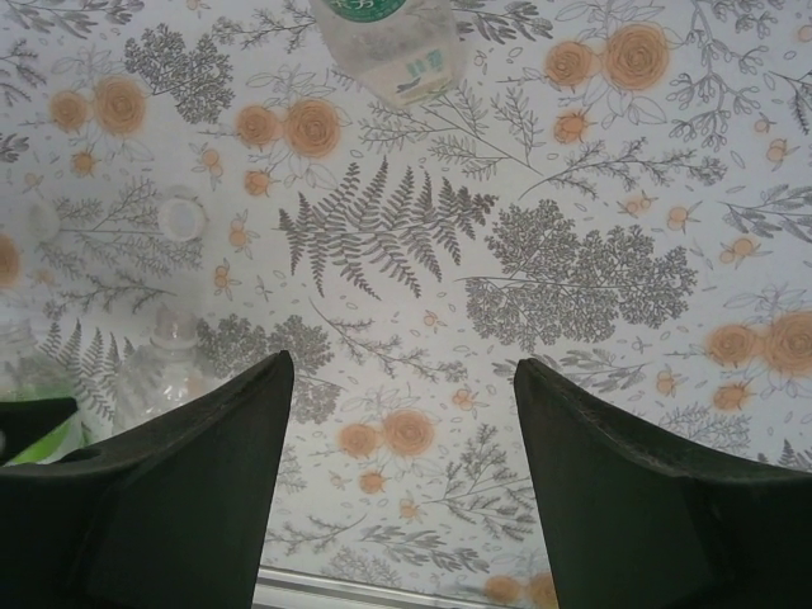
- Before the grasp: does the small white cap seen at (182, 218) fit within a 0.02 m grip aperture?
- No
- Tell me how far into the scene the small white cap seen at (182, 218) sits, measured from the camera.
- 369 mm
